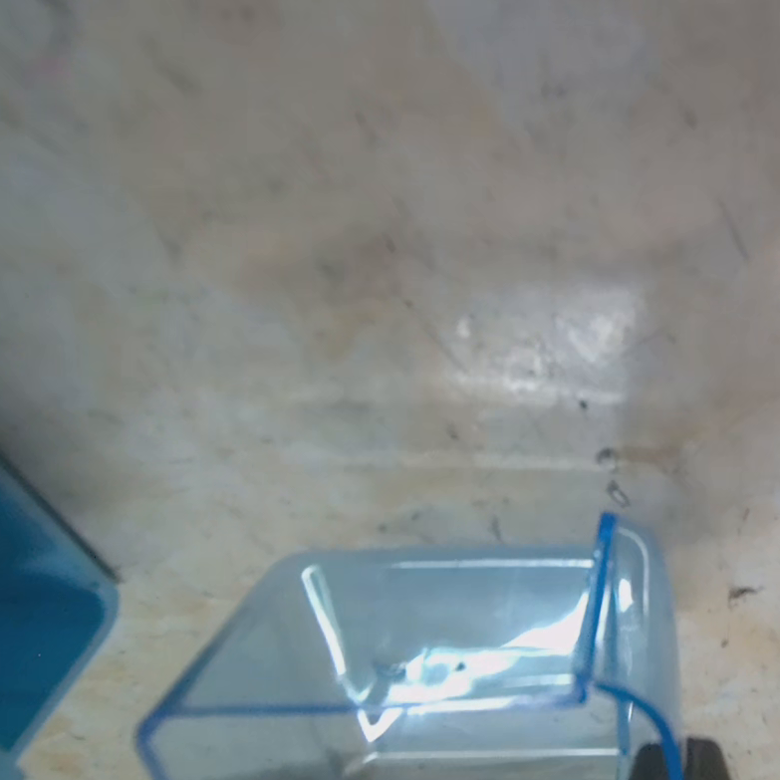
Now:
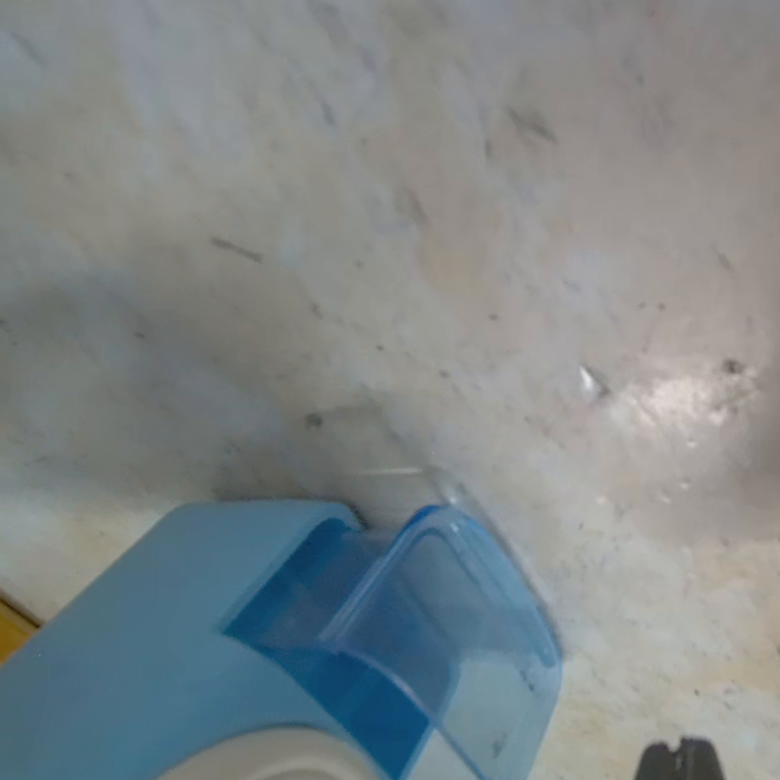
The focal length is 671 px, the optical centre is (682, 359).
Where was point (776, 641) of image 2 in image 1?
[446, 424]
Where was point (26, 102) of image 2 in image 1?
out of view
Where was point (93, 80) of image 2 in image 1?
out of view
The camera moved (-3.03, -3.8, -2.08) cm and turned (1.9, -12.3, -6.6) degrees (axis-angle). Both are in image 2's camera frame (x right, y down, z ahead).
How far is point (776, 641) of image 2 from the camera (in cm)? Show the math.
Same point in image 1: (446, 424)
Lens distortion: small, but non-square pixels can throw off triangulation
Depth ~ 12.0 cm
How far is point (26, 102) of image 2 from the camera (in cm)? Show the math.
Same point in image 1: out of view, so can't triangulate
Depth ~ 9.9 cm
